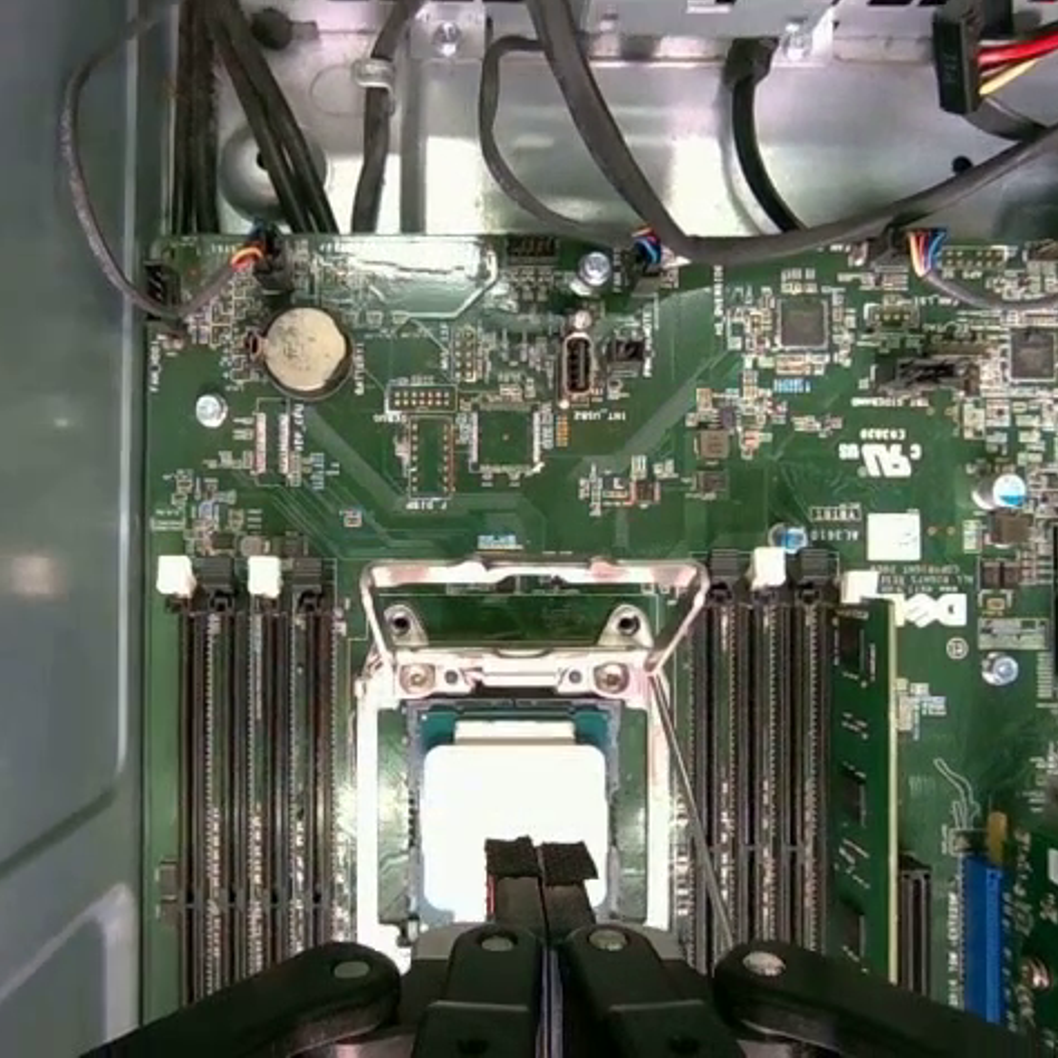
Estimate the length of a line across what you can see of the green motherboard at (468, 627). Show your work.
Real size ≈ 22.4 cm
Endpoints: (145, 623), (1055, 637)
Size in the image = √((1055 − 145)² + (637 − 623)²) = 910 px
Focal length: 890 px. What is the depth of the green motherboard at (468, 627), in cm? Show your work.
Distance from the camera = focal length × real size / size in the image = 890 × 22.4 / 910 = 21.9 cm
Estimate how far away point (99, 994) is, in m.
0.205
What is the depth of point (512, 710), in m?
0.210
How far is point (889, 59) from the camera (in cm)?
23.5
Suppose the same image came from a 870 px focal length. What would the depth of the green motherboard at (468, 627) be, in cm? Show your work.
Distance from the camera = focal length × real size / size in the image = 870 × 22.4 / 910 = 21.4 cm
